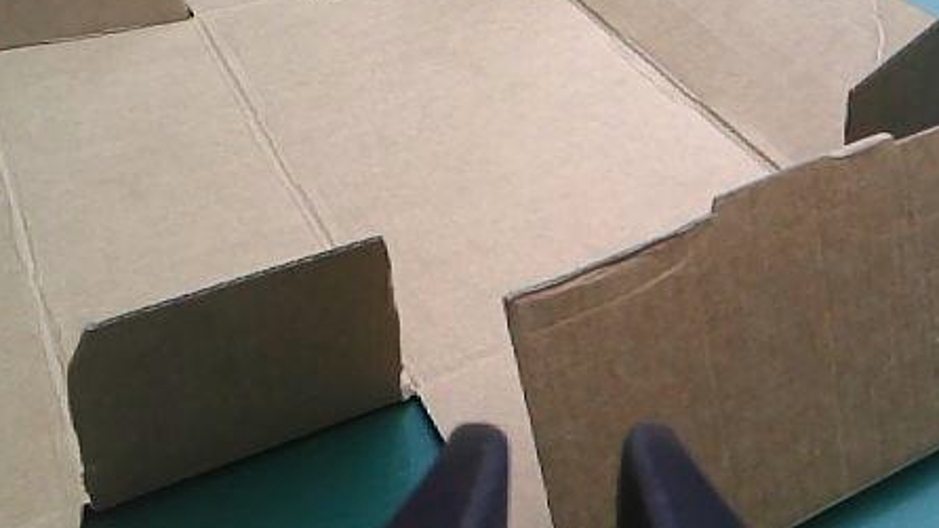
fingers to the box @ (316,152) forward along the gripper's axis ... 31.6cm
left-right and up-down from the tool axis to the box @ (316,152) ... Left 10.0cm, down 5.3cm
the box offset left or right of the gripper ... Left 10.0cm
